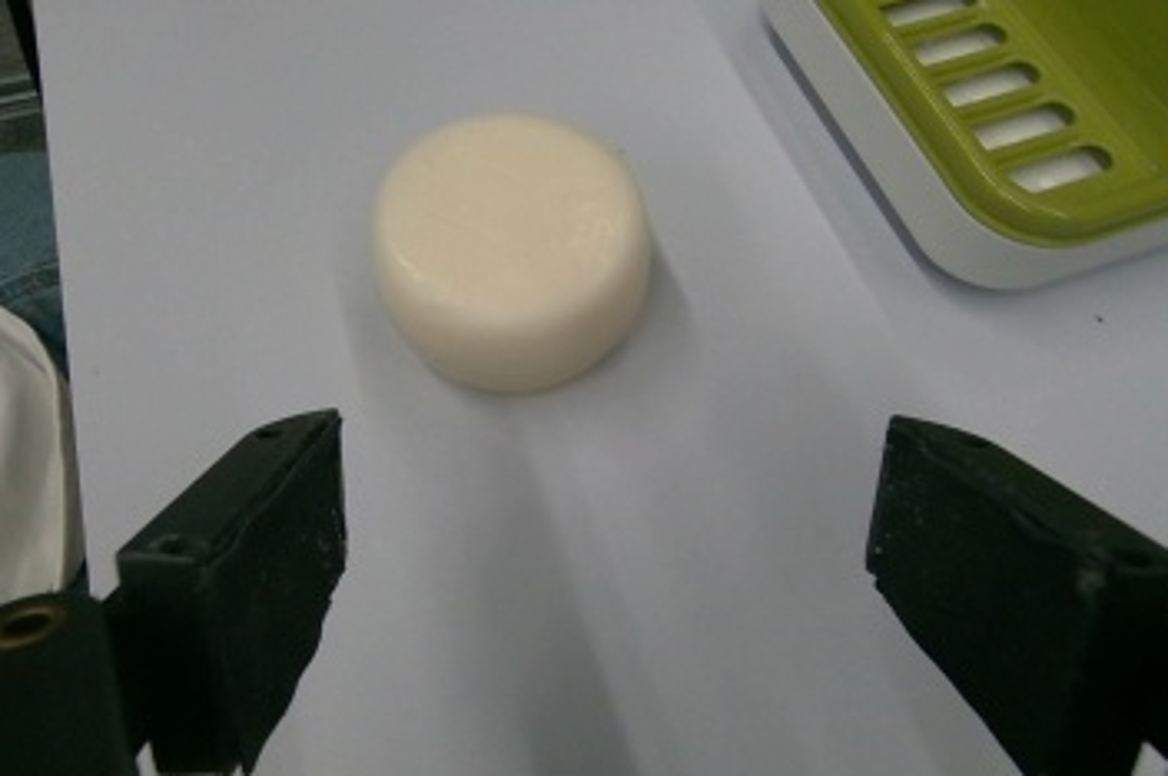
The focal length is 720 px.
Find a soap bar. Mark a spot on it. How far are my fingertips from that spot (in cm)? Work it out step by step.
Where the fingertips would meet: pixel (593, 439), depth ≈ 11.2 cm
Soap bar: pixel (515, 250), depth ≈ 15.3 cm
Forward = object depth - fingertip depth = 15.3 - 11.2 = 4.1 cm
Right of the fingertips ≈ -1.3 cm
Down from the fingertips ≈ -3.8 cm
Distance = sqrt(forward^2 + right^2 + down^2) = sqrt(4.1^2 + (-1.3)^2 + (-3.8)^2) = 5.7 cm
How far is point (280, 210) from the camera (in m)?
0.204
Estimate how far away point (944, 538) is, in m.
0.080
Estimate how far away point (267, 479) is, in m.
0.075
